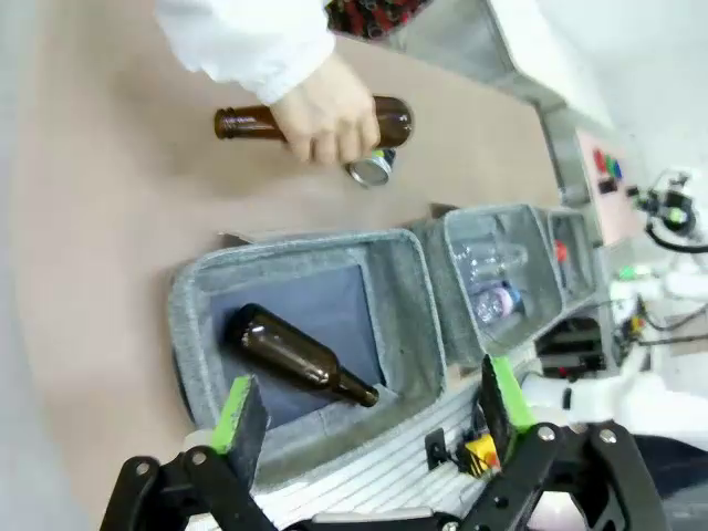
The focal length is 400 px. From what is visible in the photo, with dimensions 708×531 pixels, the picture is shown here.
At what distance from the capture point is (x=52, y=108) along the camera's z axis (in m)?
0.30

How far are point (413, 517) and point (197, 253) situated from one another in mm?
367

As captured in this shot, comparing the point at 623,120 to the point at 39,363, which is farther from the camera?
the point at 623,120

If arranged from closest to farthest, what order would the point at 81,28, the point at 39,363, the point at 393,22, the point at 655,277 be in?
the point at 39,363, the point at 81,28, the point at 393,22, the point at 655,277

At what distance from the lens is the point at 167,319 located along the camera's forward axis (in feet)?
1.18

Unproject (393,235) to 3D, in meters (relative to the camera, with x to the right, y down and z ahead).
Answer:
(0.044, -0.042, 0.468)

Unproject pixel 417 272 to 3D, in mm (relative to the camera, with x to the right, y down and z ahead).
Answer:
(75, 2, 487)

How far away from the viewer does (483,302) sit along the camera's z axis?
66.8 centimetres

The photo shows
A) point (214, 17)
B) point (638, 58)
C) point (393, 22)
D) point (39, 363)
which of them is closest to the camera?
point (214, 17)

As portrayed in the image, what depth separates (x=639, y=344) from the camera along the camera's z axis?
1910mm

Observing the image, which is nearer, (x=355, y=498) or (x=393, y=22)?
(x=355, y=498)

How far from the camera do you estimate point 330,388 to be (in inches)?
16.52

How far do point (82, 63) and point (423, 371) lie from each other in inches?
21.72

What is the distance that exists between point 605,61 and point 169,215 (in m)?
3.41

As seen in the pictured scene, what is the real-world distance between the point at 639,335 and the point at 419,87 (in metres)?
2.08

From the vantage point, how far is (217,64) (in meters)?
0.27

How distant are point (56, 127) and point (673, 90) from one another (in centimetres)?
369.8

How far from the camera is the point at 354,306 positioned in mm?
508

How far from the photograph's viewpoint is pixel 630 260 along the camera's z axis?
2.15m

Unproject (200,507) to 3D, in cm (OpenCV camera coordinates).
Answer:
(-4.3, 6.5, 9.1)

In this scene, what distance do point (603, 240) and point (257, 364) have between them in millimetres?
1813

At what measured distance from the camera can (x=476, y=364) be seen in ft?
1.70

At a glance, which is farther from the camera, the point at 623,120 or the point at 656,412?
the point at 623,120
